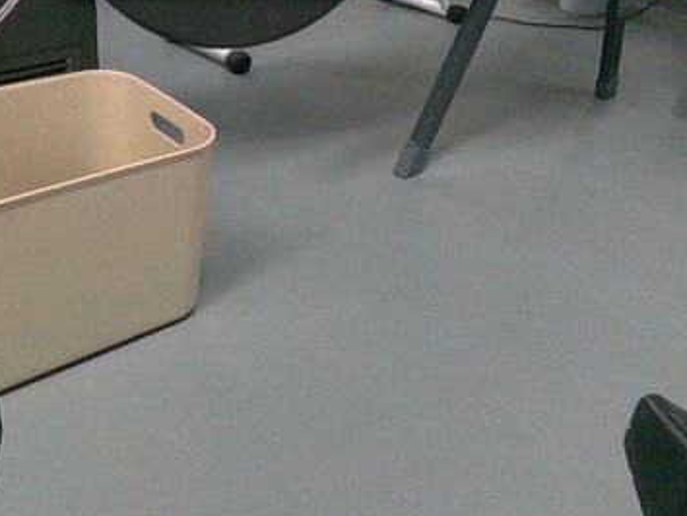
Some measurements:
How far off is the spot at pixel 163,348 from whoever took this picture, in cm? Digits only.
89.4
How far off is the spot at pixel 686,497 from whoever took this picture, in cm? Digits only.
9.4
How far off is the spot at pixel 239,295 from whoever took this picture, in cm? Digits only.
100.7
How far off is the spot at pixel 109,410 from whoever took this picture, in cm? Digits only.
79.8
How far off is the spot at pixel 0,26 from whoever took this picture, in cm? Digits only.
104.5
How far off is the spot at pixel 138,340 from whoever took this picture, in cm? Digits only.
90.3
